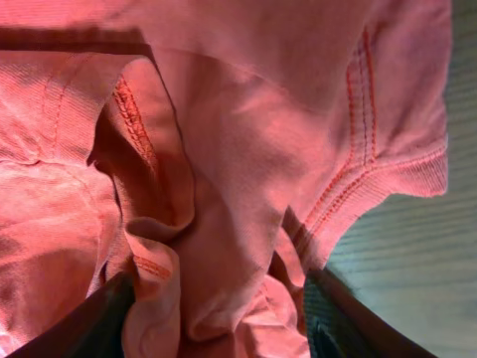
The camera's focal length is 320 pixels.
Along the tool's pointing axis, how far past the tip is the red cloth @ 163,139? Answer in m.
Approx. 0.04 m

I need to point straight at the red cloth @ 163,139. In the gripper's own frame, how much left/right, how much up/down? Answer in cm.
Left by 2 cm; up by 4 cm

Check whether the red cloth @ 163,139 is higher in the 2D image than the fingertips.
Yes

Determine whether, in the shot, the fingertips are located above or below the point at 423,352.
Above

